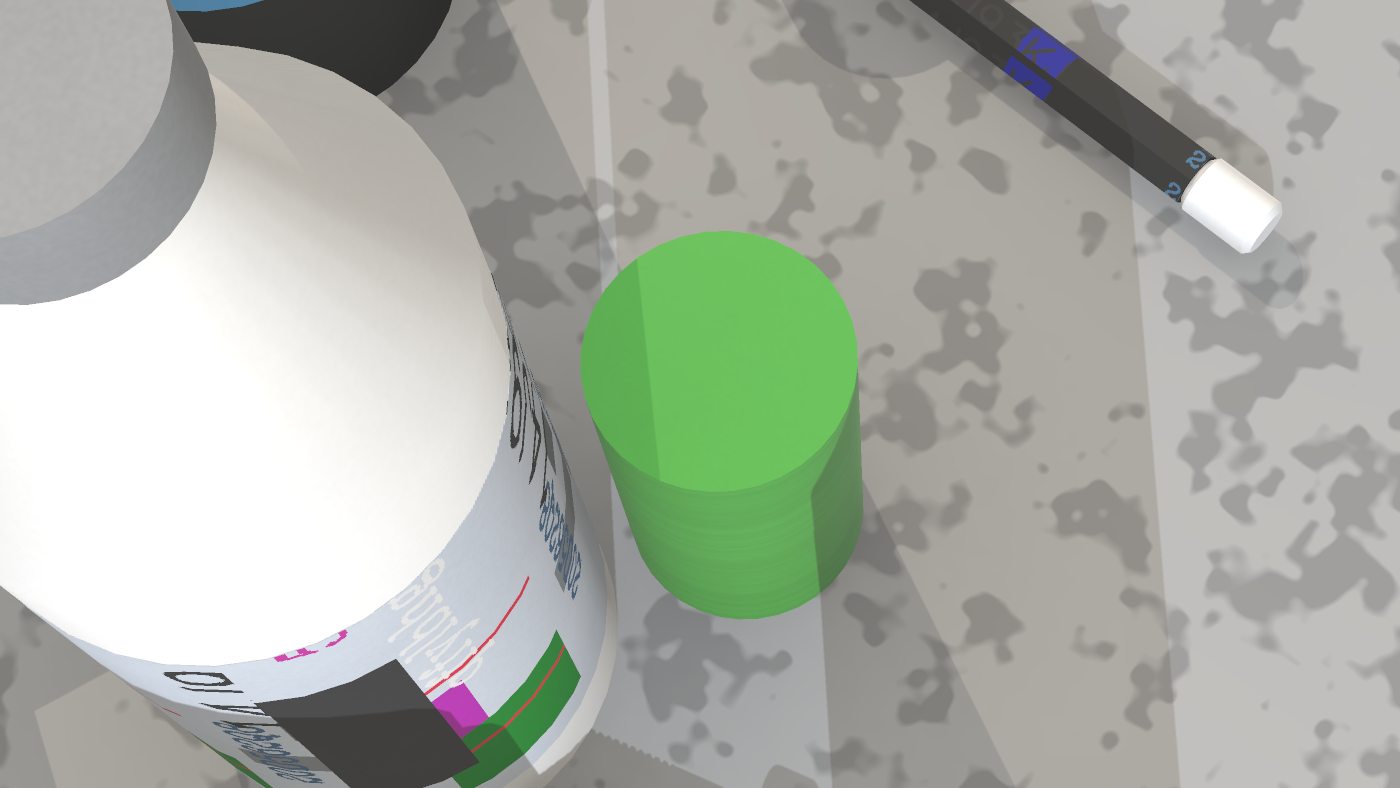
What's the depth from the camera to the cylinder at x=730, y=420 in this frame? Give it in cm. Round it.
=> ~30 cm
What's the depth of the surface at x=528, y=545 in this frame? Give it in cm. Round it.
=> ~28 cm
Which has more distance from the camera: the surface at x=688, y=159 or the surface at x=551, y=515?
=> the surface at x=688, y=159
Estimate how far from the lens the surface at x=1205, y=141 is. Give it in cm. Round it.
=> ~38 cm
